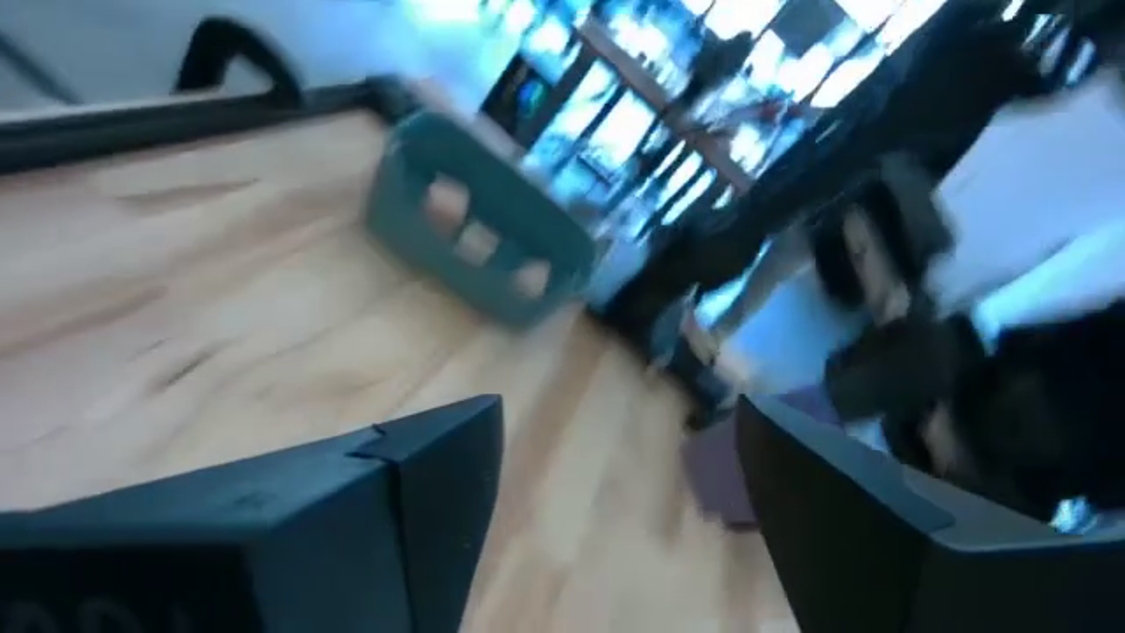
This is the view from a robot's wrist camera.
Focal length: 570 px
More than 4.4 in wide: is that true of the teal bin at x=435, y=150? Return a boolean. True
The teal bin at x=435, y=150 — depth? 53.2 cm
